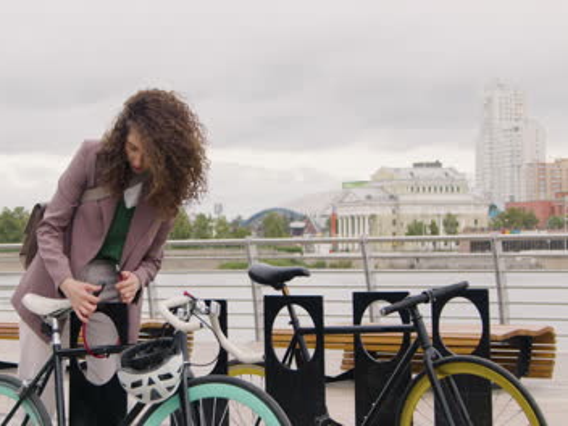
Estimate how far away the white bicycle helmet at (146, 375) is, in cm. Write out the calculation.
Opposite edges: (150, 339), (150, 404)
True size ≈ 20.3 cm
Apparent size = 404 - 339 = 65 px
Focal length ≈ 1090 px
Distance = focal length * true size / apparent size = 1090 * 20.3 / 65 = 340.4 cm
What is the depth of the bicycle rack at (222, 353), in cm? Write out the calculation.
Opposite edges: (215, 298), (218, 374)
True size ≈ 28.3 cm
Apparent size = sqrt((218 - 215)^2 + (374 - 298)^2) = 76 px
Distance = focal length * true size / apparent size = 1090 * 28.3 / 76 = 405.9 cm
